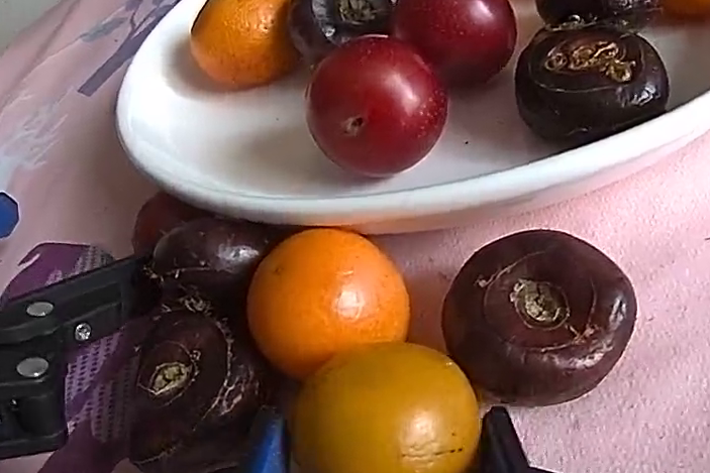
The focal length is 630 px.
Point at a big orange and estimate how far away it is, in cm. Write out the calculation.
Location: (328, 292)
Edges: (249, 325), (396, 268)
Apparent size = sqrt((396 - 249)**2 + (325 - 268)**2) = 158 px
Actual size ~ 3.5 cm
Depth = focal length * actual size / apparent size = 630 * 3.5 / 158 = 14.0 cm
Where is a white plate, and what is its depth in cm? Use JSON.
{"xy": [232, 151], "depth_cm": 21.2}
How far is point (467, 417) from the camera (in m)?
0.111
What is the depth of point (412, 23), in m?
0.177
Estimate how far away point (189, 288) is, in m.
0.150
